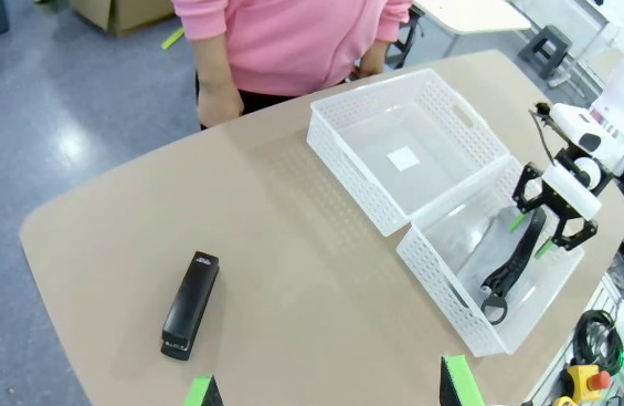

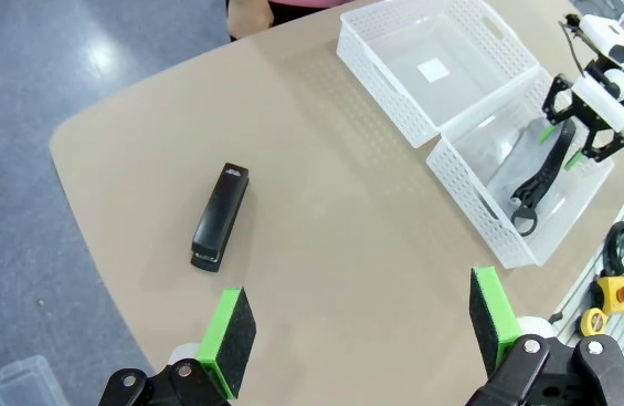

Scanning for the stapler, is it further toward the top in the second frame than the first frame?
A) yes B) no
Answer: A
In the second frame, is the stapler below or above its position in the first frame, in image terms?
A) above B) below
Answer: A
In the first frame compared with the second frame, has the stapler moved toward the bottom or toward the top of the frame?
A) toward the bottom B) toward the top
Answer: A
